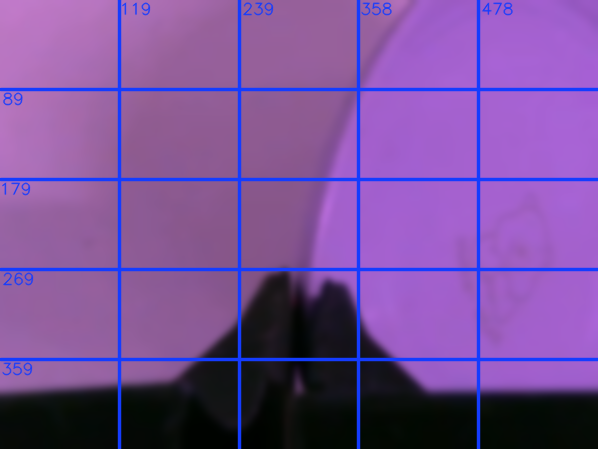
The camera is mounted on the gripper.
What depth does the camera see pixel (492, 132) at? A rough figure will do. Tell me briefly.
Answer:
Estimated at 7 inches.
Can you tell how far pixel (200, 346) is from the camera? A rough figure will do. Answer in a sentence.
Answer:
The camera is 10 inches from pixel (200, 346).
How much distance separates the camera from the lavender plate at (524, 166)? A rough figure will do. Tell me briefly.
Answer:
Around 7 inches.
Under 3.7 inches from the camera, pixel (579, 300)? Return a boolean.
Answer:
False
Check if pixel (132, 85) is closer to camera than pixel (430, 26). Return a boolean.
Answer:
False
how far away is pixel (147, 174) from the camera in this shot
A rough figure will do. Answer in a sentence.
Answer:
Its depth is about 10 inches.
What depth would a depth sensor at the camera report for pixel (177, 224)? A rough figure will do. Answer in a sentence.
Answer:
The camera is 10 inches from pixel (177, 224).
